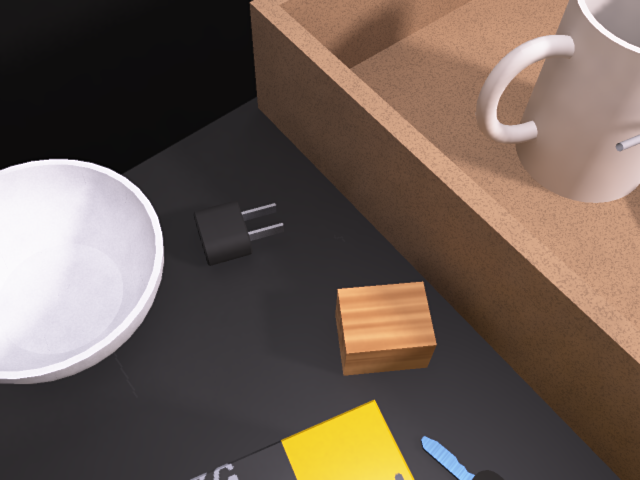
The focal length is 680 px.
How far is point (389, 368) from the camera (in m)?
0.313
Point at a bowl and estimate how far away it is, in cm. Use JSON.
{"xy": [72, 267], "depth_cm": 33.7}
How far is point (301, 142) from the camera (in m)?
0.376
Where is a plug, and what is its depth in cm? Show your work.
Pixel: (230, 230)
Opposite edges: (233, 201), (248, 254)
Span in pixels = √((248 - 233)² + (254 - 201)²) = 55 px
Real span ≈ 2.8 cm
Distance from the camera = focal length · real span / span in pixels = 680 · 2.8 / 55 = 34.6 cm
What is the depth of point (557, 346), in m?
0.277
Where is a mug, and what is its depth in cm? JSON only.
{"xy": [576, 102], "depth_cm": 31.9}
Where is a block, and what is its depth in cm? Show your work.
Pixel: (384, 328)
Opposite edges: (338, 332), (431, 323)
Span in pixels = √((431 - 338)² + (332 - 323)²) = 93 px
Real span ≈ 4.1 cm
Distance from the camera = focal length · real span / span in pixels = 680 · 4.1 / 93 = 30.0 cm
